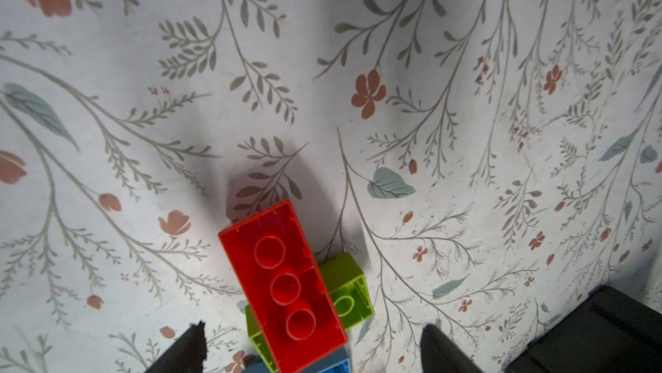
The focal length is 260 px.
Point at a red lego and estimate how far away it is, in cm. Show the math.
Pixel: (265, 243)
Opposite edges: (253, 215), (316, 360)
Apparent size = √((316 − 253)² + (360 − 215)²) = 158 px
Actual size ≈ 7.0 cm
Distance from the camera = focal length × actual size ÷ apparent size = 260 × 7.0 ÷ 158 = 11.5 cm
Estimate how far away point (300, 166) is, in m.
0.125
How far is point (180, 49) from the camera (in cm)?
9.4
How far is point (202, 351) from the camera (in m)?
0.094
